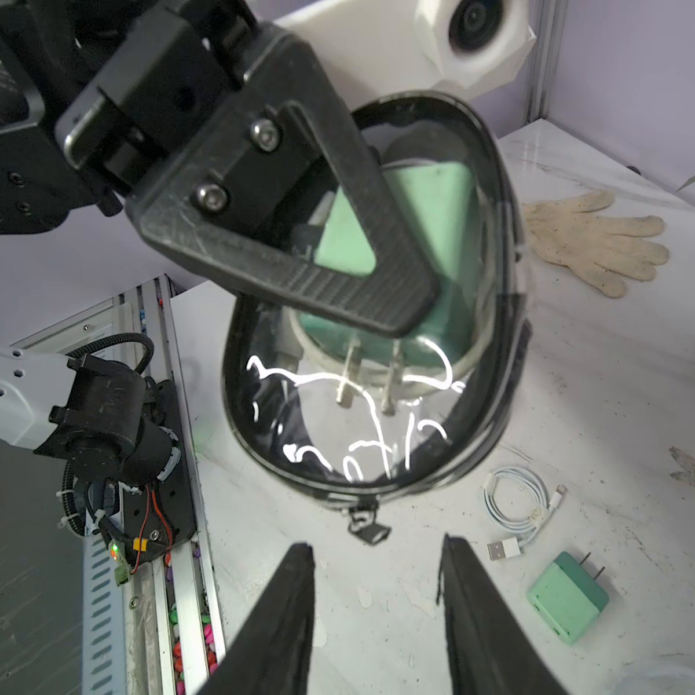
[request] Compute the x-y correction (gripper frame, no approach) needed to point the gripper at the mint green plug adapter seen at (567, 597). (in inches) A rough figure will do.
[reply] right 6 inches; down 8 inches
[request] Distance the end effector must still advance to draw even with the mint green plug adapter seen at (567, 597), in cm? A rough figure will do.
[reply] approximately 12 centimetres
